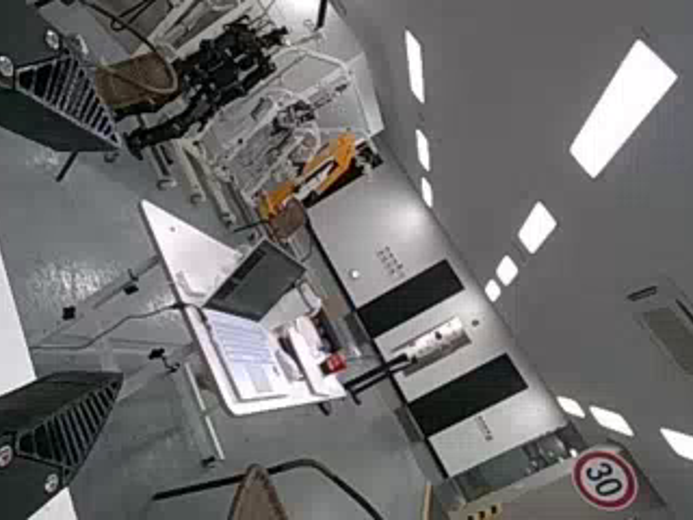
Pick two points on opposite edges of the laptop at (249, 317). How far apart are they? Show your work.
Physical span ~ 36.6 cm
Endpoints: (238, 397), (260, 242)
Span in pixels = sqrt((260 - 238)**2 + (397 - 242)**2) = 157 px
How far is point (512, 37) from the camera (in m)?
3.40
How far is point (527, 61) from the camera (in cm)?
338.4
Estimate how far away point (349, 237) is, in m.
9.28
